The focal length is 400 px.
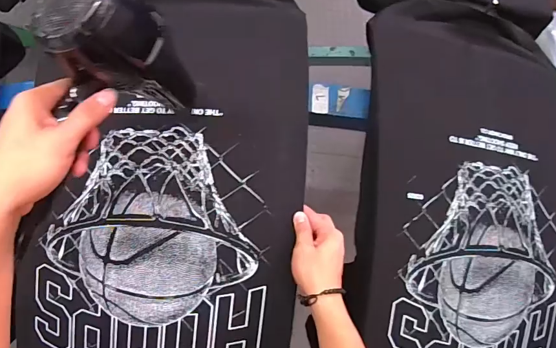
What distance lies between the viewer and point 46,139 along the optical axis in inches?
9.71

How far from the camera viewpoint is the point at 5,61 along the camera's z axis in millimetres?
576

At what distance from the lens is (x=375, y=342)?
506 mm

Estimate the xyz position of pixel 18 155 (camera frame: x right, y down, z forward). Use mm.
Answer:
(-177, -19, 235)

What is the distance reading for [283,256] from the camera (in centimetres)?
50.9

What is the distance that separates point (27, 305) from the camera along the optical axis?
475 mm

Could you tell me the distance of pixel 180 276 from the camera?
0.500 metres

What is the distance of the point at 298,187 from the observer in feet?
1.727

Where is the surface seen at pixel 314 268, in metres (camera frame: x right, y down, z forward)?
(0.044, 0.108, 0.454)

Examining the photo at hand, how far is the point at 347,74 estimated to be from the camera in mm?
1280

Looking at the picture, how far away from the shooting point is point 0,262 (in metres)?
0.237
